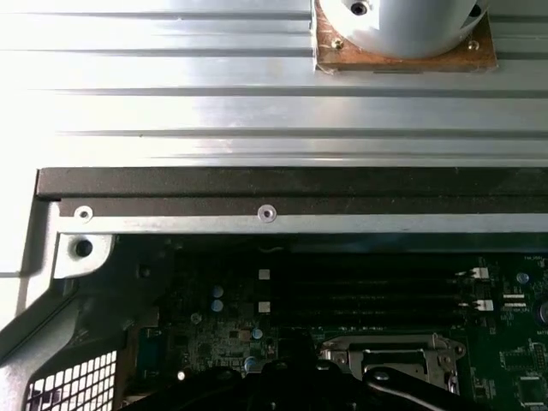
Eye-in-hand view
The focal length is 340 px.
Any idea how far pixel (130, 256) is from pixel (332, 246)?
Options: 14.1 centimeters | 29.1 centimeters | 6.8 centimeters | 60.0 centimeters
14.1 centimeters
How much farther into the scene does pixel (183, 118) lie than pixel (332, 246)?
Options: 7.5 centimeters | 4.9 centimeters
4.9 centimeters
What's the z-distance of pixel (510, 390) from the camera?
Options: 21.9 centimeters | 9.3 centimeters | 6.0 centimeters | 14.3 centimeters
21.9 centimeters
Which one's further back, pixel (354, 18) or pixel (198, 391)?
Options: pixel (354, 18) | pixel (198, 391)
pixel (354, 18)
